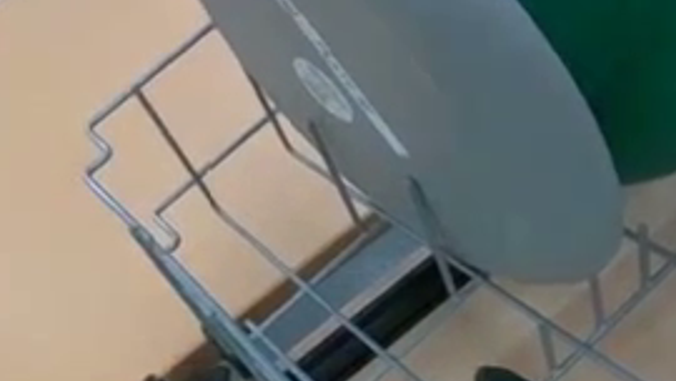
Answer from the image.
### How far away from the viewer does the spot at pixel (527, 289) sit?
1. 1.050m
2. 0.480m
2.

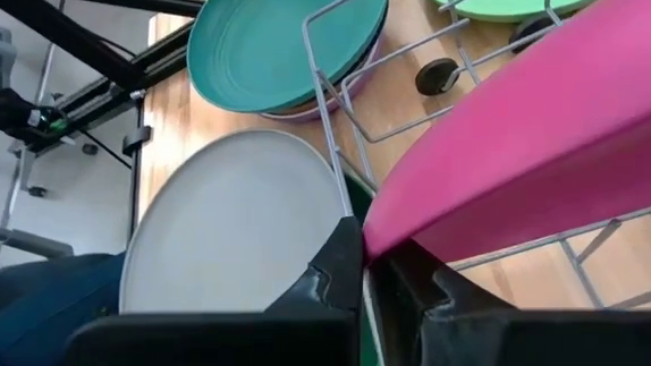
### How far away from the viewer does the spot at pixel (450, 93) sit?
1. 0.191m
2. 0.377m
2.

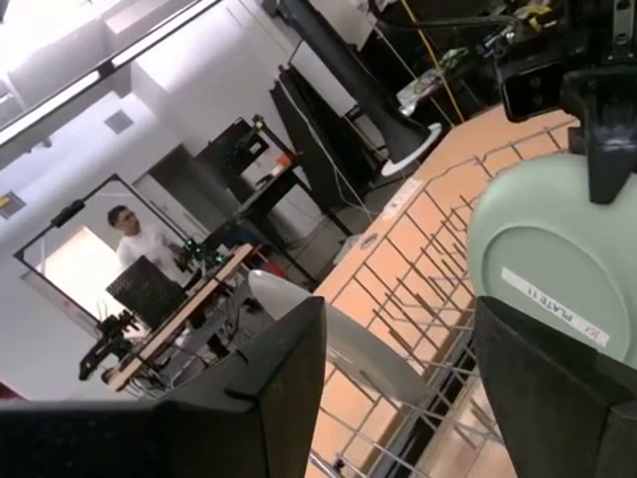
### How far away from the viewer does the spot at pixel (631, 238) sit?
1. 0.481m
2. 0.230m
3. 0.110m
2.

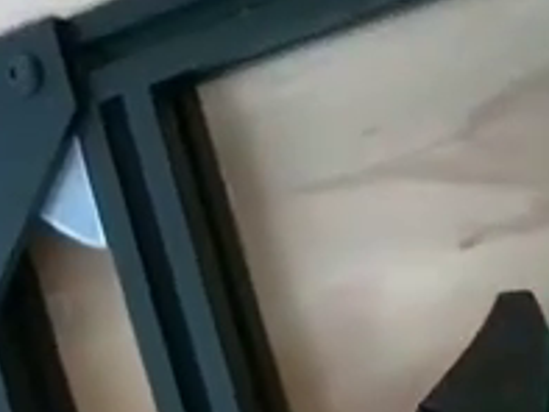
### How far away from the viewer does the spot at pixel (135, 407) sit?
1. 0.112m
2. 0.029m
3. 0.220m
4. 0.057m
3.

